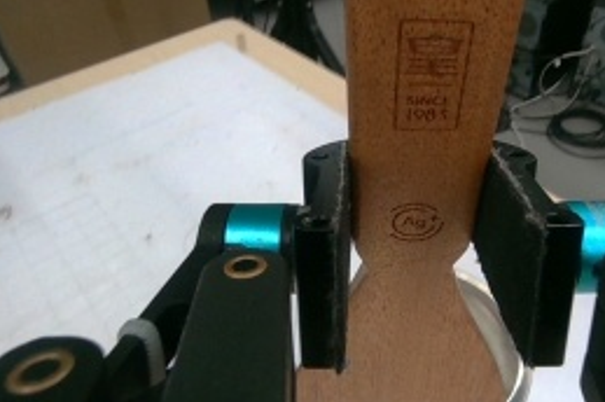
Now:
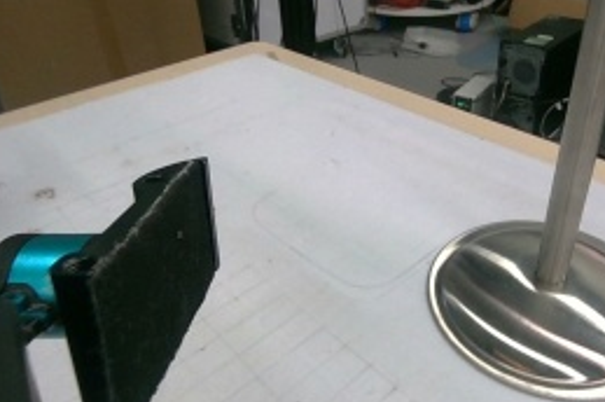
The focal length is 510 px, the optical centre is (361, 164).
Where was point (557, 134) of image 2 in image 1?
[554, 90]
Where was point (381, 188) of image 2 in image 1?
hidden
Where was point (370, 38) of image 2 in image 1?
out of view
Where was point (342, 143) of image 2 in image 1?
[280, 162]
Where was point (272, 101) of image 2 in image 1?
[225, 106]
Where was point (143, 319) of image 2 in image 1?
on the gripper
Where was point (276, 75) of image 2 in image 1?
[236, 71]
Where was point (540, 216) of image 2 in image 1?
hidden
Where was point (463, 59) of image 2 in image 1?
out of view
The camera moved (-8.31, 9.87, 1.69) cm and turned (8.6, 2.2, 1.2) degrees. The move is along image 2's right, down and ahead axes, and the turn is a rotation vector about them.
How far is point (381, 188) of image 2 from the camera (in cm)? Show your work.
In image 1: hidden, so can't triangulate
Depth ≈ 43.0 cm
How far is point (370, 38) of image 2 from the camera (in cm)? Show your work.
In image 1: out of view, so can't triangulate
Depth ≈ 297.3 cm
